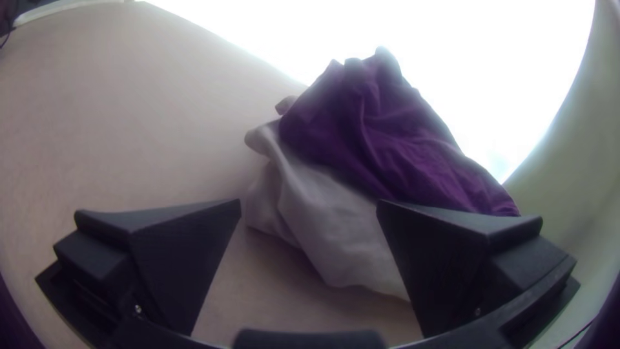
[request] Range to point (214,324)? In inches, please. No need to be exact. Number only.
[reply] 4
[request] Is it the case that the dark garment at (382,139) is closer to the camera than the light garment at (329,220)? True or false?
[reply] false
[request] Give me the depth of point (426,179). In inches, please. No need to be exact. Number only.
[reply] 7
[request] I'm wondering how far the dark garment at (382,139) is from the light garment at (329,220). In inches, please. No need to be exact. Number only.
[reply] 4
